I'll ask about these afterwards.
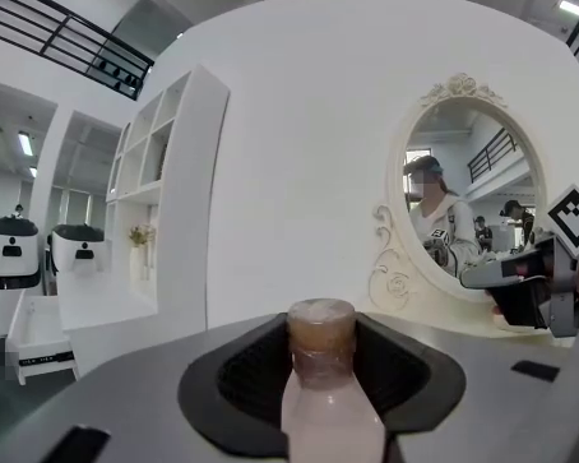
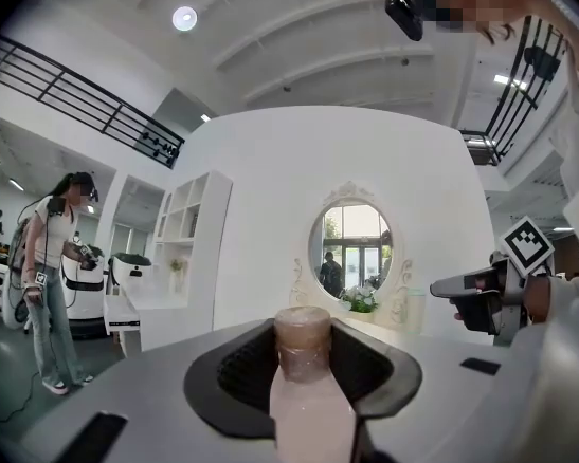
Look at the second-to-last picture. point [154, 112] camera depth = 927 millimetres
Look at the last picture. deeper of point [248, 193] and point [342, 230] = Point [248, 193]
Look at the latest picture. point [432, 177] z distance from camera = 675 millimetres
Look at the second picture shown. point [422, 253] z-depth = 623 millimetres
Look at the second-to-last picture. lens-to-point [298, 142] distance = 679 millimetres
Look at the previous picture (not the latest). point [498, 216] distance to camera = 355 millimetres
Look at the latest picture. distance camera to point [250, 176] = 1370 millimetres
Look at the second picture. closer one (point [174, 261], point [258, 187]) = Point [258, 187]
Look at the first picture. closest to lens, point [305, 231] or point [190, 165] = Point [305, 231]
